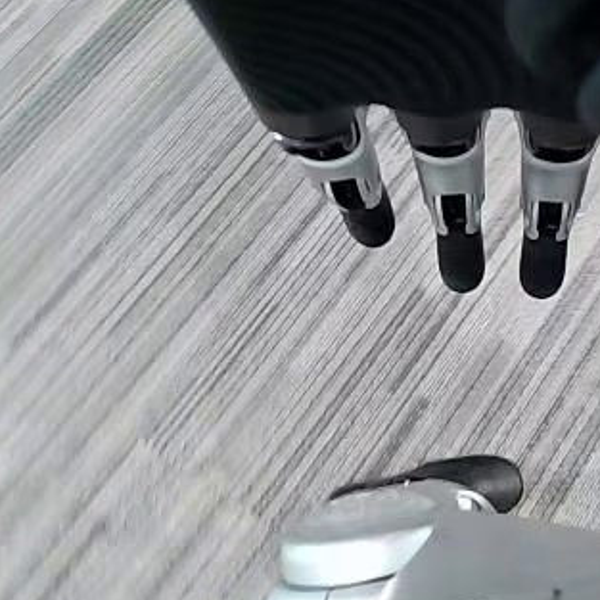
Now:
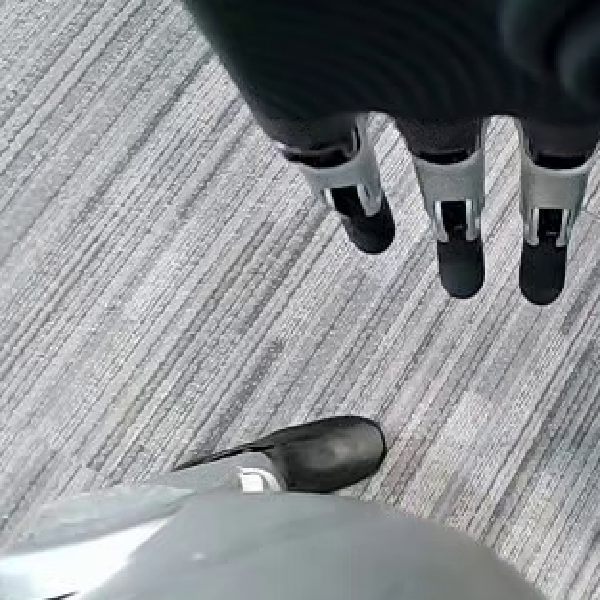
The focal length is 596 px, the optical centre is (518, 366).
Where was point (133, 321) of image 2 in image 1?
[297, 378]
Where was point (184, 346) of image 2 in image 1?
[341, 402]
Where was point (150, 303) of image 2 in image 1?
[313, 362]
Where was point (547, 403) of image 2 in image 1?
out of view
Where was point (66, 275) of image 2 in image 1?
[241, 334]
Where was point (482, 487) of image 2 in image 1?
out of view
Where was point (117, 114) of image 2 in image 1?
[292, 190]
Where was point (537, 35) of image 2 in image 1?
on the gripper
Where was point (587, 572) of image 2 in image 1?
out of view
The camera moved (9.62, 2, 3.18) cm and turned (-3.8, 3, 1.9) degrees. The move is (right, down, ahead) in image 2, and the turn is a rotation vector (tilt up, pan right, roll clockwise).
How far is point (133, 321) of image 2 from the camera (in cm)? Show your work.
Same point in image 1: (297, 378)
Lens distortion: small
With the camera's turn undone = (297, 378) rotated by (3.8, -3, -1.9) degrees = (261, 346)
Parallax in x = 261 − 133 = 128 px
Pixels from centre = 261 − 518 = -257 px
Depth = (focal length × move right − pixels from centre × move ahead) / parallax = (596 × 9.62 − (-257) × 3.18) / 128 = (5733.52 − (-817.26)) / 128 = 6550.78 / 128 = 51.2 cm
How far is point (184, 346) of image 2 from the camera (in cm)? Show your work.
Same point in image 1: (341, 402)
Lens distortion: small
With the camera's turn undone = (341, 402) rotated by (3.8, -3, -1.9) degrees = (308, 369)
Parallax in x = 308 − 184 = 124 px
Pixels from centre = 308 − 518 = -210 px
Depth = (focal length × move right − pixels from centre × move ahead) / parallax = (596 × 9.62 − (-210) × 3.18) / 124 = (5733.52 − (-667.8)) / 124 = 6401.32 / 124 = 51.6 cm
